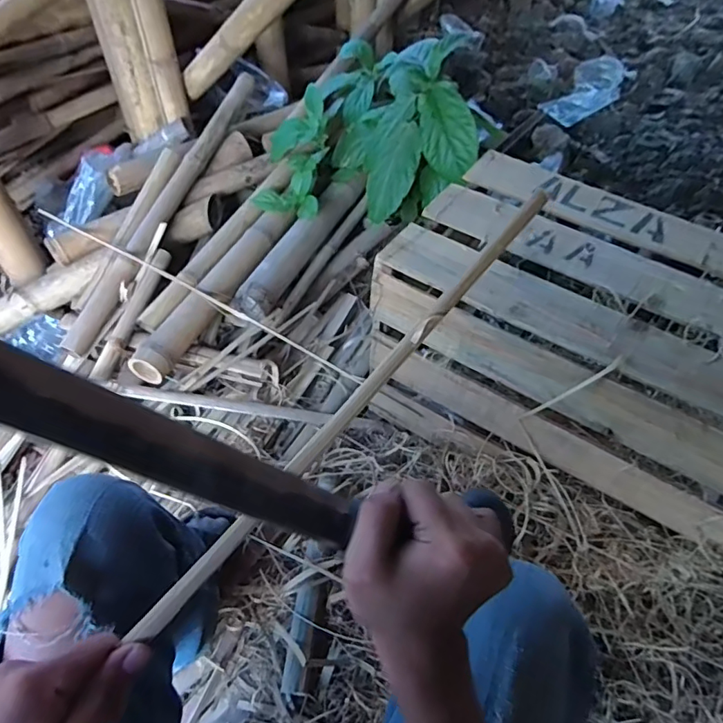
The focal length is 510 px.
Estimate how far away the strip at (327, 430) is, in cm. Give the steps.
Endpoints: (548, 196), (139, 639)
Physical size ≈ 35.5 cm
Size in the image = sqrt((548 - 139)^2 + (639 - 196)^2) = 603 px
Depth = focal length * physical size / size in the image = 510 * 35.5 / 603 = 30.0 cm
